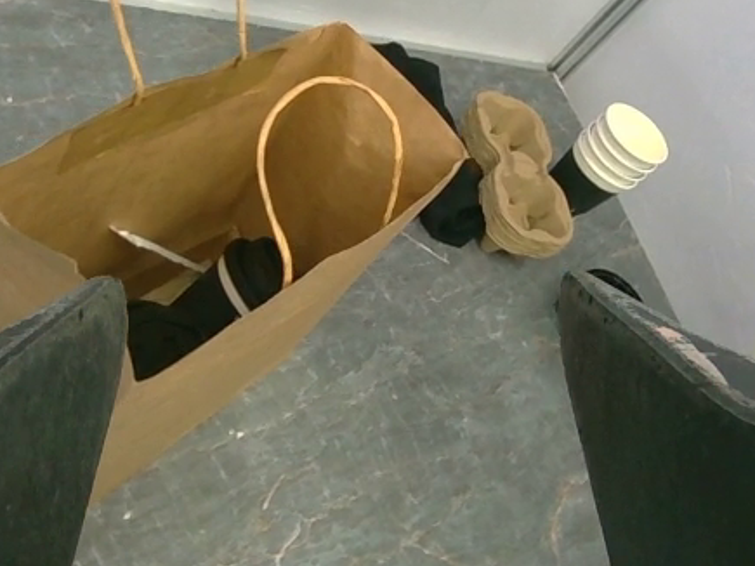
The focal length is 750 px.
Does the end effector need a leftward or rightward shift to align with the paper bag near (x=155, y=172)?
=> Left.
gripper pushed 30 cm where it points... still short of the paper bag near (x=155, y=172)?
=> No.
